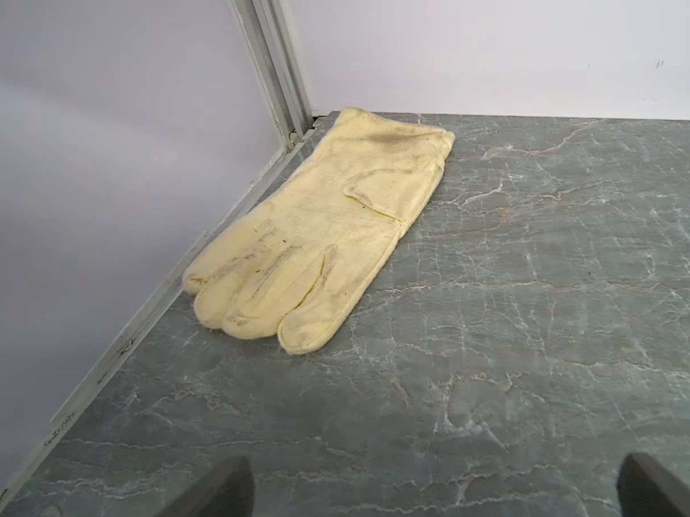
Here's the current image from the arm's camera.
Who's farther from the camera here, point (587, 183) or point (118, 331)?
Point (118, 331).
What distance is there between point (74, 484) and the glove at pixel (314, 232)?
18.5 centimeters.
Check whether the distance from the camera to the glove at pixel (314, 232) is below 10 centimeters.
No.
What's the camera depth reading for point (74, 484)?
22.2 centimeters.
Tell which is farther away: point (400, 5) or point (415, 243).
Point (400, 5).
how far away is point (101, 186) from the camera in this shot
32.2 centimeters.
